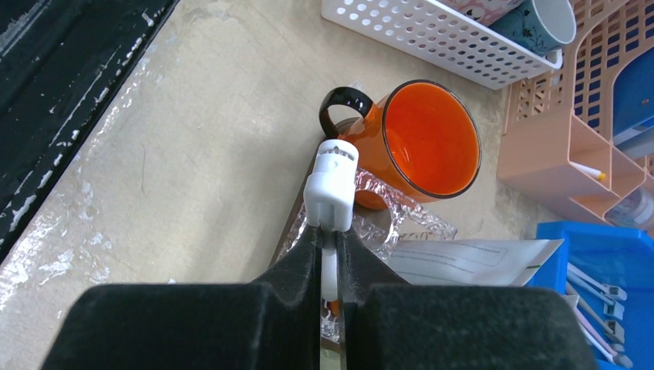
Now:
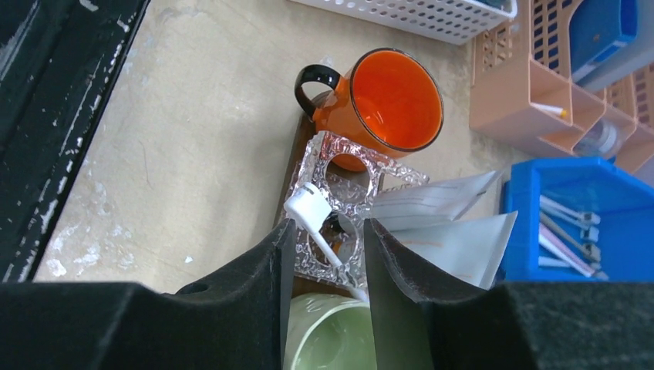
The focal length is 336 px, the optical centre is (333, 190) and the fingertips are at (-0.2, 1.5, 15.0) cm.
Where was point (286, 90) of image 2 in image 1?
[309, 111]
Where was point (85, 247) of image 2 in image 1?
[56, 253]
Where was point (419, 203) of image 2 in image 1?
[450, 264]
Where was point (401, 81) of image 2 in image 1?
[437, 118]
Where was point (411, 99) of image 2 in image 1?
[445, 139]
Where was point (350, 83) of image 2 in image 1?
[383, 112]
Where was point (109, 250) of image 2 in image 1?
[83, 261]
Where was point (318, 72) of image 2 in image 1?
[348, 96]
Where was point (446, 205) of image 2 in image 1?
[485, 273]
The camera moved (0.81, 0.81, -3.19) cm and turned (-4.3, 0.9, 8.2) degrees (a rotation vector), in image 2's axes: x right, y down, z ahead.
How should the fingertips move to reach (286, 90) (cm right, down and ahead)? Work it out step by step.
In image 1: (309, 111)
Lens distortion: small
Without the rotation = (309, 111) rotated by (4.3, -0.9, -8.2) degrees = (290, 89)
Disparity in x = 290 − 286 = 4 px, too small to triangulate
Depth ≈ 35.1 cm
Right of the camera = (x − centre x) × depth / focal length = (286 − 333) × 35.1 / 336 = -4.9 cm
Down from the camera = (y − centre y) × depth / focal length = (90 − 190) × 35.1 / 336 = -10.4 cm
From the fingertips = (right, down, depth) − fingertips = (-4.9, -10.4, 35.1) − (-0.2, 1.5, 15.0) = (-4.7, -11.9, 20.1) cm
Would the fingertips close on that exact spot? no
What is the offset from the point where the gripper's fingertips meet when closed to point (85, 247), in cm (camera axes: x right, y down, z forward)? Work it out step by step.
In image 1: (56, 253)
Lens distortion: small
Without the rotation = (56, 253) rotated by (4.3, -0.9, -8.2) degrees = (62, 267)
Disparity in x = 62 − 85 = -23 px
Pixels from centre = 62 − 333 = -271 px
Depth = (focal length × move right − pixels from centre × move ahead) / disparity = (336 × 0.81 − (-271) × (-3.19)) / (-23) = (272.16 − 864.49) / (-23) = -592.33 / (-23) = 25.8 cm
Right of the camera ≈ -19.4 cm
Down from the camera ≈ 4.5 cm
From the fingertips = (right, down, depth) − fingertips = (-19.4, 4.5, 25.8) − (-0.2, 1.5, 15.0) = (-19.2, 3.0, 10.8) cm
Would the fingertips close on that exact spot? no
